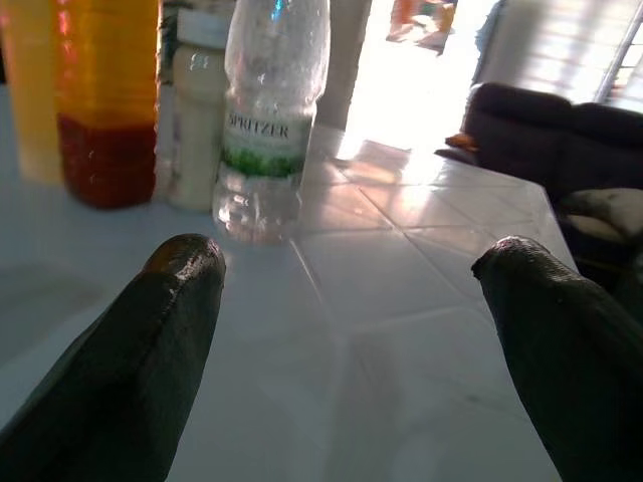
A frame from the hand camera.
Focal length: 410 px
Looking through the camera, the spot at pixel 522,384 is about 3.2 inches away.
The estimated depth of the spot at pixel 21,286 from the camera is 8.0 inches.
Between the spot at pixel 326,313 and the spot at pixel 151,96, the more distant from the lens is the spot at pixel 151,96.
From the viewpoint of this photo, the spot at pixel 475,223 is 17.0 inches away.
